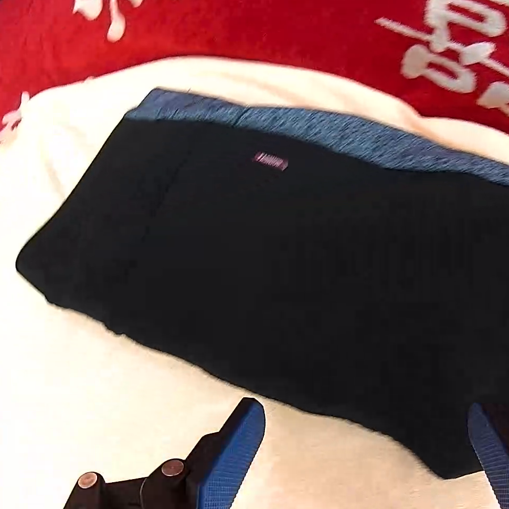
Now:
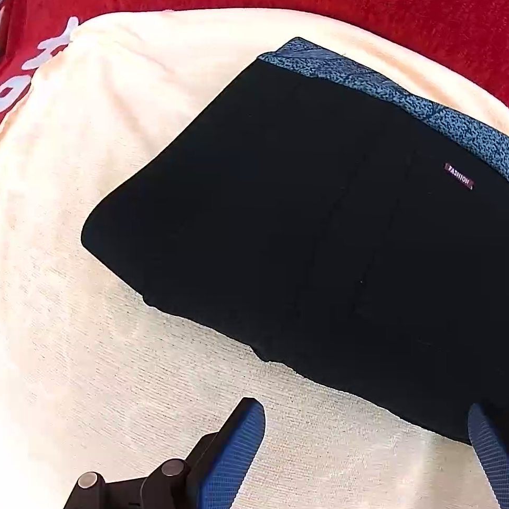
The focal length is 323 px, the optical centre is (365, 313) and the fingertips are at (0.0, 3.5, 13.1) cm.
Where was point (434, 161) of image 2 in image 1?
[243, 157]
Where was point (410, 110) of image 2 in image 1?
[218, 121]
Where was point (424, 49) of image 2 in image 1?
[266, 56]
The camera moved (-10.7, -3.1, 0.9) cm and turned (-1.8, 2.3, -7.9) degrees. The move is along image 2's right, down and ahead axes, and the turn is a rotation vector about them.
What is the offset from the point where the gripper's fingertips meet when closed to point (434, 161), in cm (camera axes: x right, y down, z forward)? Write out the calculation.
Match in image 1: (243, 157)
Lens distortion: too large to triangulate
Depth ≈ 15.7 cm
Right of the camera ≈ 3.7 cm
Down from the camera ≈ -8.2 cm
Offset = (right, down, depth) - fingertips = (3.7, -8.2, 15.7) - (0.0, 3.5, 13.1) = (3.7, -11.7, 2.6) cm
Between the fingers? no
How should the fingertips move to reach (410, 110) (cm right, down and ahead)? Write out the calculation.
Match in image 1: (218, 121)
Lens distortion: too large to triangulate
Depth ≈ 15.4 cm
Right of the camera ≈ 2.5 cm
Down from the camera ≈ -11.4 cm
Offset = (right, down, depth) - fingertips = (2.5, -11.4, 15.4) - (0.0, 3.5, 13.1) = (2.5, -14.9, 2.3) cm
Between the fingers? no
